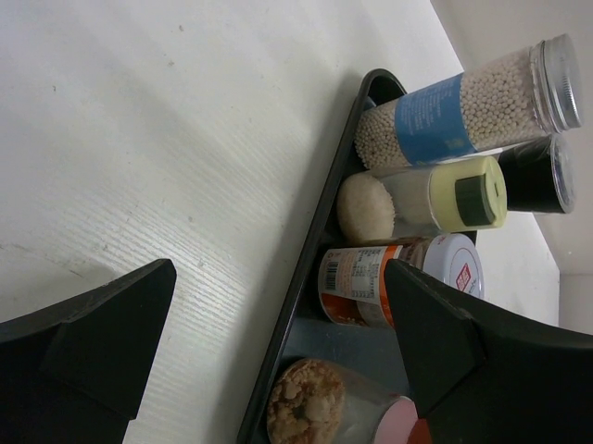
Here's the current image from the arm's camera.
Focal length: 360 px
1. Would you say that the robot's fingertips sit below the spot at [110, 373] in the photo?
No
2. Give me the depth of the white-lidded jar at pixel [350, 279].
9 inches
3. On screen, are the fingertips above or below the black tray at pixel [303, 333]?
Above
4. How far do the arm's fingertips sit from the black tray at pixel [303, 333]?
4 inches
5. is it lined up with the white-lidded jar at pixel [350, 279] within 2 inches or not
No
